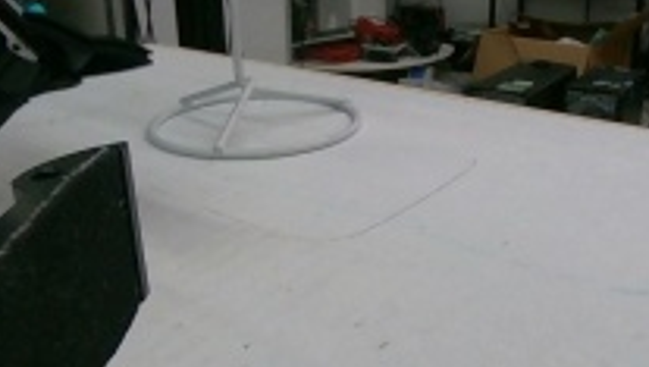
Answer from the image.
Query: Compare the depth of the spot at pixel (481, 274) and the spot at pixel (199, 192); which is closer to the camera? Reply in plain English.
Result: Looks like the spot at pixel (481, 274).
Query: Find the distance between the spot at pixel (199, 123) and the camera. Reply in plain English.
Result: 0.465 m from the camera.
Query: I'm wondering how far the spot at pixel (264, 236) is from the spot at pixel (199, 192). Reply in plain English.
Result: Around 0.064 m.
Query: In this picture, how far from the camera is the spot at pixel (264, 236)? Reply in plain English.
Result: Close to 0.304 m.
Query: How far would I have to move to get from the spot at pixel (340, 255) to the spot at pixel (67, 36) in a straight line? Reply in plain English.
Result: approx 0.157 m
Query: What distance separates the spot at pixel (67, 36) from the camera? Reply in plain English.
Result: The spot at pixel (67, 36) sits about 0.313 m away.
